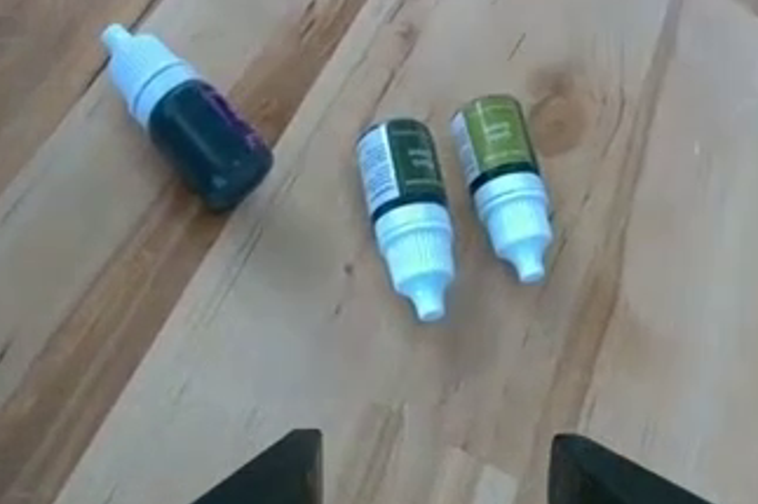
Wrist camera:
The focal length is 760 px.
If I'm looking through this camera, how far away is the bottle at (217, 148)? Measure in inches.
6.7 in
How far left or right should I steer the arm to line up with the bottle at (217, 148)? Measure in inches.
1.9 in to the left
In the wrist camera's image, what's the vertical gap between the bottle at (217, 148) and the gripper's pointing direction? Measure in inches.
1.5 in up
